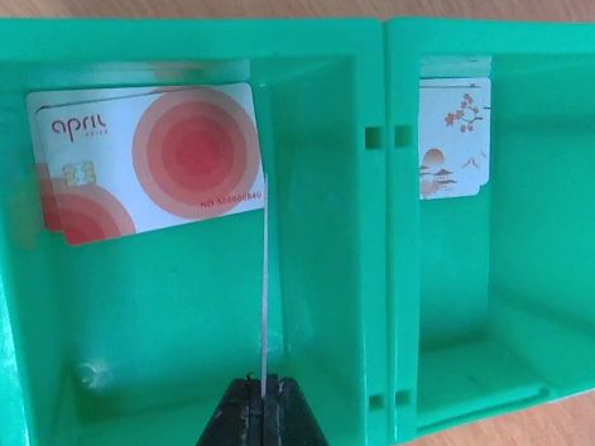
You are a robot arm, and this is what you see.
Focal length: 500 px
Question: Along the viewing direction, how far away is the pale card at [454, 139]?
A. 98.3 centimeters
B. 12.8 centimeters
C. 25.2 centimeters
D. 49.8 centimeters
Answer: C.

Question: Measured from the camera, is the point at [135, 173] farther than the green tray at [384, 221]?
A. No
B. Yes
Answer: B.

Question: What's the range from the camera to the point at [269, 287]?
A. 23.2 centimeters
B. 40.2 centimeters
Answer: A.

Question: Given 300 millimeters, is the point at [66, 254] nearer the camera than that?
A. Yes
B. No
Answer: A.

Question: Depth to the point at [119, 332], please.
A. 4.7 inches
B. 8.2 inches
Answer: B.

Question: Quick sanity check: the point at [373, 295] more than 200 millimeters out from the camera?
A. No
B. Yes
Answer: A.

